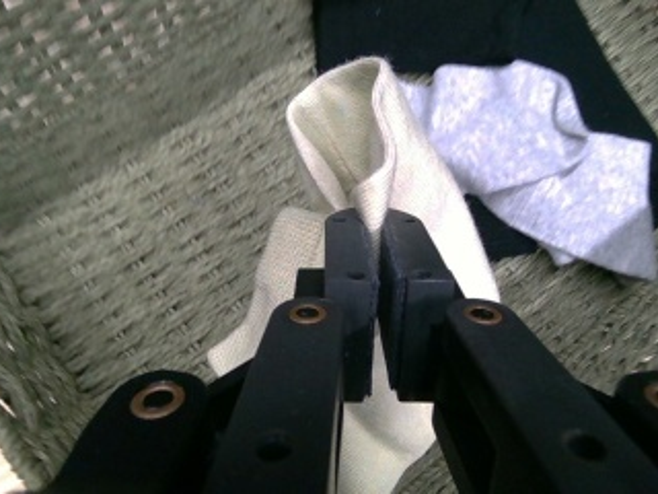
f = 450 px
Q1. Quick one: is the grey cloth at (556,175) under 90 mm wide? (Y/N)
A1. Y

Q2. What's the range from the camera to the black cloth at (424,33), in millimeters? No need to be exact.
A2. About 239 mm

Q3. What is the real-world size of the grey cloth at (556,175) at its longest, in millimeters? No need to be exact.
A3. About 140 mm

